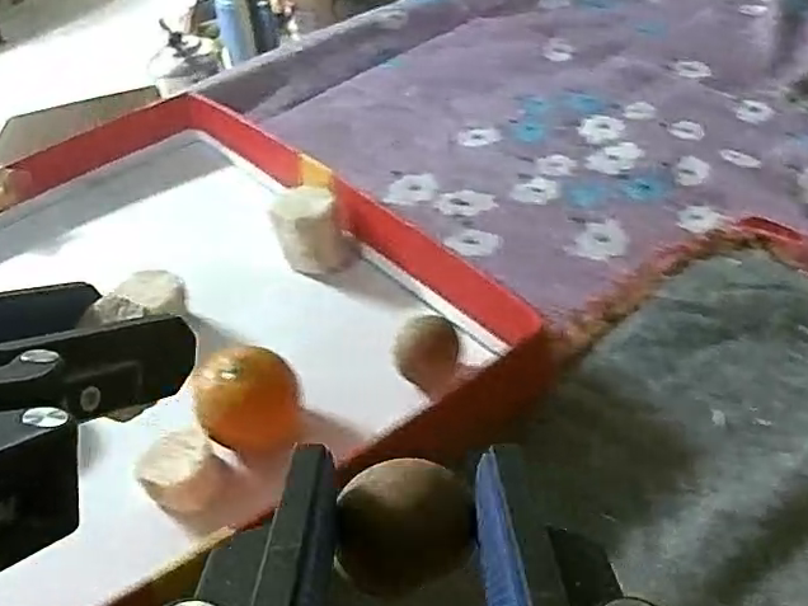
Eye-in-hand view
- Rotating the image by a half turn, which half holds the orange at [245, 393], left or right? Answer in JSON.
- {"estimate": "right"}
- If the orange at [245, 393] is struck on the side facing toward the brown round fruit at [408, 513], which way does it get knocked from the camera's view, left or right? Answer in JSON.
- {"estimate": "left"}
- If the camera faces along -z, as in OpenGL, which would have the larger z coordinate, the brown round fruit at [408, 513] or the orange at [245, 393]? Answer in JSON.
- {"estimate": "the brown round fruit"}
